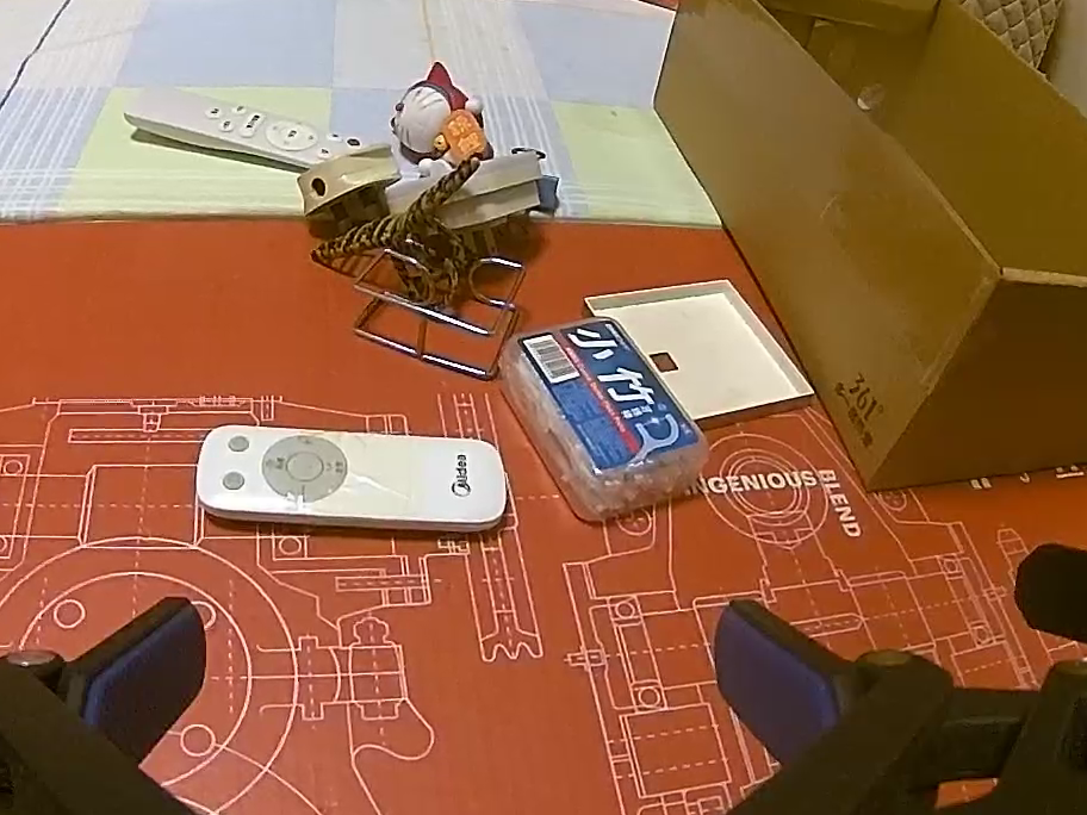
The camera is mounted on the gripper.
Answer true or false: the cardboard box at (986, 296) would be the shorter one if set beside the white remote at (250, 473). false
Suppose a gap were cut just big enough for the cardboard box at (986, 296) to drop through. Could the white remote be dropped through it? yes
